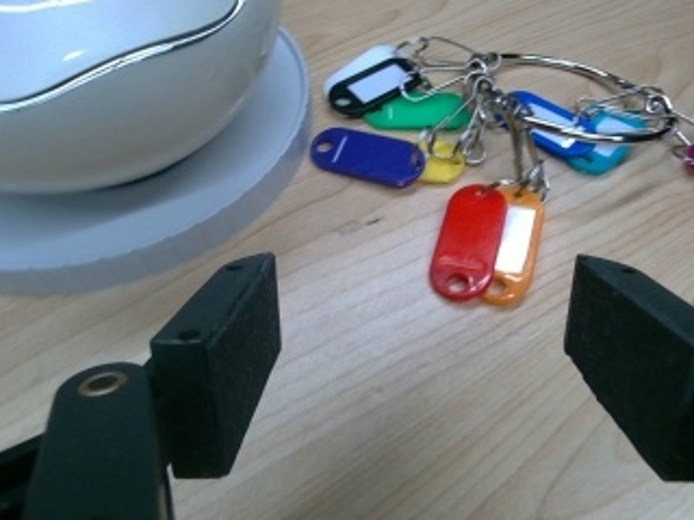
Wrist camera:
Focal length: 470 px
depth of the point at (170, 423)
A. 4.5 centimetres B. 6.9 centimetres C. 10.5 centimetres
B
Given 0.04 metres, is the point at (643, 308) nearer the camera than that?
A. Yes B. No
B
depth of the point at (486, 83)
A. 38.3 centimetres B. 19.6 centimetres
B
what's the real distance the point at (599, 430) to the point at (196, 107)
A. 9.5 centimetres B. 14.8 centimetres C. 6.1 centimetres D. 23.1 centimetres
B
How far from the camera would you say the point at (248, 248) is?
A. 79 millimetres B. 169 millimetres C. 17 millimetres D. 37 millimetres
B
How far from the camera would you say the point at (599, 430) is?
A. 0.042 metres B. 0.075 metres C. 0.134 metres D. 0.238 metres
C
